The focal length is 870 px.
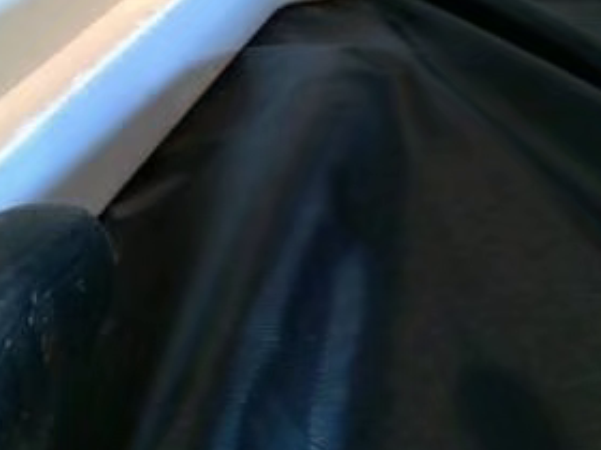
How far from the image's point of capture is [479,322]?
15.7 centimetres

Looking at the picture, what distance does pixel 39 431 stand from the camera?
0.08 metres

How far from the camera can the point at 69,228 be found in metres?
0.09

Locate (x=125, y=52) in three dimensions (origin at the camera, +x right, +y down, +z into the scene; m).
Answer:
(-0.039, -0.038, 0.188)

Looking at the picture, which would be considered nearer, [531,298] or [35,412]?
[35,412]

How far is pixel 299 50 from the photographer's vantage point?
0.851 feet

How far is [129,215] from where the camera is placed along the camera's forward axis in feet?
0.63

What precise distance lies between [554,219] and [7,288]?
13.5cm

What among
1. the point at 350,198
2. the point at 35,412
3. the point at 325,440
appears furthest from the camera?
the point at 350,198

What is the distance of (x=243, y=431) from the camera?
13.9 centimetres

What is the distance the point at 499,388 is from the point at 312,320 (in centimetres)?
3.6

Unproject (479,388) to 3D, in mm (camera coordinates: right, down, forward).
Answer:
(30, 27, 145)

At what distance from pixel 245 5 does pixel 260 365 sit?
140 millimetres

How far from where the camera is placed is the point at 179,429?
0.453 feet

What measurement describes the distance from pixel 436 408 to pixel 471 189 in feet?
0.22

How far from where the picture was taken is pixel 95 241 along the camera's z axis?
3.67 inches

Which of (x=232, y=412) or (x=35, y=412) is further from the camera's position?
(x=232, y=412)

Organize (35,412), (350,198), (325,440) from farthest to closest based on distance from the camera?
(350,198) → (325,440) → (35,412)

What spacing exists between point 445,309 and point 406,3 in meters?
0.15

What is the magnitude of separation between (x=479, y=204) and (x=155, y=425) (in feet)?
0.28

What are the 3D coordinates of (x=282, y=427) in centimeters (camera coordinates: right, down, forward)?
(-0.3, 3.2, 14.1)

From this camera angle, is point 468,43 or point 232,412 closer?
point 232,412

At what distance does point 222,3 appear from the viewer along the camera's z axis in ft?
0.78
